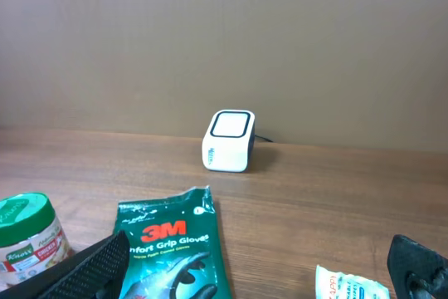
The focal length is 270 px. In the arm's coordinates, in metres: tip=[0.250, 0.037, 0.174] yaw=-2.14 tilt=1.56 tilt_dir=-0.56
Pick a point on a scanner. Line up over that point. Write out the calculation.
Scanner: pixel (230, 140)
Going straight down, the gripper lands: below the picture
Error right in the picture ≈ -0.060 m
Error up in the picture ≈ 0.393 m
Picture right, in the arm's axes = (cos(yaw), sin(yaw)) = (cos(-2.14), sin(-2.14)) = (-0.539, -0.842)
Picture up, in the arm's axes = (-sin(yaw), cos(yaw)) = (0.842, -0.539)
Move = error right × picture right + error up × picture up = -0.060 × (-0.539, -0.842) + 0.393 × (0.842, -0.539) = (0.363, -0.161) m
New position = tip + move = (0.250, 0.037) + (0.363, -0.161) = (0.613, -0.124) m
Length of the move = √(0.363² + (-0.161)²) = 0.397 m
Lined up already (within 0.02 m)? 0.397 ≥ 0.02, so no
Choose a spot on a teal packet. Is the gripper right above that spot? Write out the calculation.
Teal packet: pixel (172, 246)
Going straight down, the gripper lands: below the picture
Error right in the picture ≈ -0.109 m
Error up in the picture ≈ 0.172 m
Picture right, in the arm's axes = (cos(yaw), sin(yaw)) = (cos(-2.14), sin(-2.14)) = (-0.539, -0.842)
Picture up, in the arm's axes = (-sin(yaw), cos(yaw)) = (0.842, -0.539)
Move = error right × picture right + error up × picture up = -0.109 × (-0.539, -0.842) + 0.172 × (0.842, -0.539) = (0.204, -0.001) m
New position = tip + move = (0.250, 0.037) + (0.204, -0.001) = (0.454, 0.036) m
Length of the move = √(0.204² + (-0.001)²) = 0.204 m
Lined up (within 0.02 m)? 0.204 ≥ 0.02, so no
